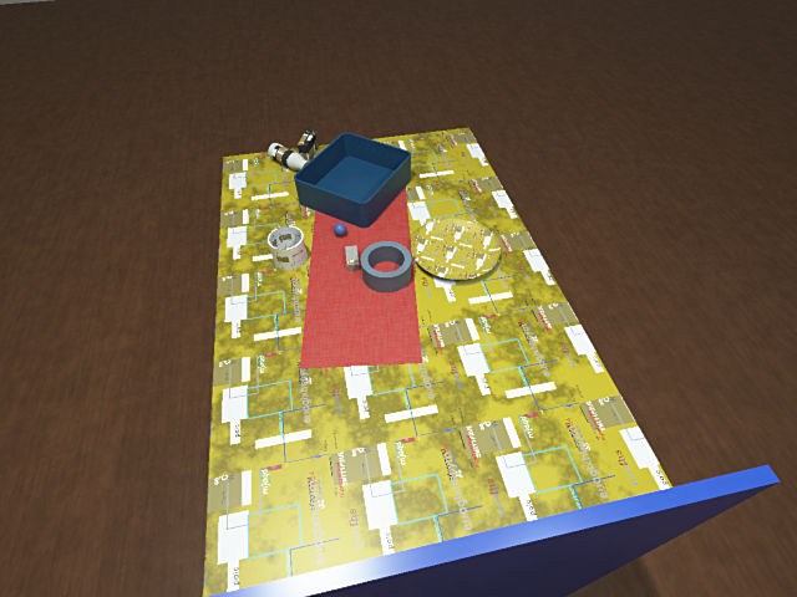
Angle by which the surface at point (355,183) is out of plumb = 90°
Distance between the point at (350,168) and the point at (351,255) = 33.9 cm
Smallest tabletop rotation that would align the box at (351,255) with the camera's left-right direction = 82°
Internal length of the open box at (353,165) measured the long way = 22.1 cm
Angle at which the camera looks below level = 51°
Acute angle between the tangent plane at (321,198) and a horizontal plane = 90°
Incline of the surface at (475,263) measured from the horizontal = 1°
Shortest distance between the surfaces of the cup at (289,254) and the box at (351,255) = 8.5 cm
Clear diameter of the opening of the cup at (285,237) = 6.8 cm
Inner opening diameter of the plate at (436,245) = 19.4 cm
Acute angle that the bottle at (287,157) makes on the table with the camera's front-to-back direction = 52°
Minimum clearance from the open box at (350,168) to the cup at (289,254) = 12.0 cm
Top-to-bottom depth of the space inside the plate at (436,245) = 1.6 cm
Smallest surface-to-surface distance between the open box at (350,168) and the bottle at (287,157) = 4.1 cm
